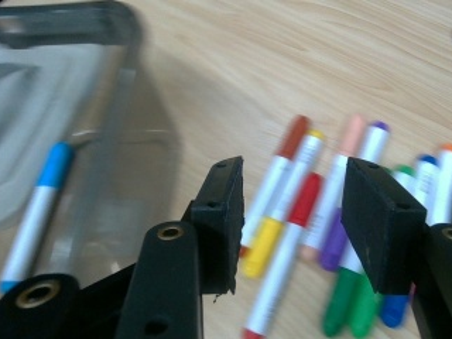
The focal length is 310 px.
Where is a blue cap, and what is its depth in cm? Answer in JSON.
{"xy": [55, 171], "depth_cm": 28.5}
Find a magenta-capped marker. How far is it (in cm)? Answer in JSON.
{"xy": [329, 257], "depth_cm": 22.6}
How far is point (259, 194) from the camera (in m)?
0.253
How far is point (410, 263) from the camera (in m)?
0.075
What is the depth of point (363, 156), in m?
0.257
